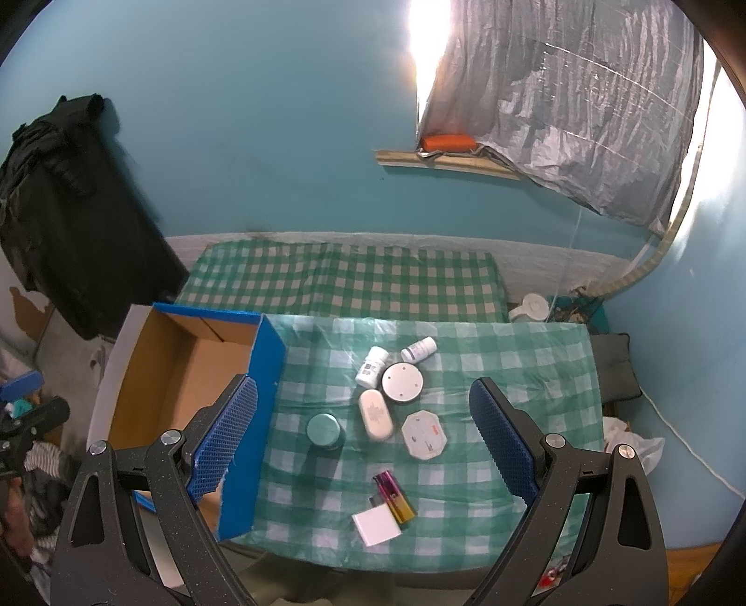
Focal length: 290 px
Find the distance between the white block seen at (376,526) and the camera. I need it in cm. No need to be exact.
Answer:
28 cm
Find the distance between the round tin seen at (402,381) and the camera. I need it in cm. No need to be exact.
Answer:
39 cm
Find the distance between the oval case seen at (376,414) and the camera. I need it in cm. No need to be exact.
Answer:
37 cm
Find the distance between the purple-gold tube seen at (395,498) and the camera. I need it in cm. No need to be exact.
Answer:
31 cm
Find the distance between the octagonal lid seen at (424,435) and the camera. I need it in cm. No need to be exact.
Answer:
35 cm
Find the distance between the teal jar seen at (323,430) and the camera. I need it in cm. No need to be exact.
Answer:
32 cm
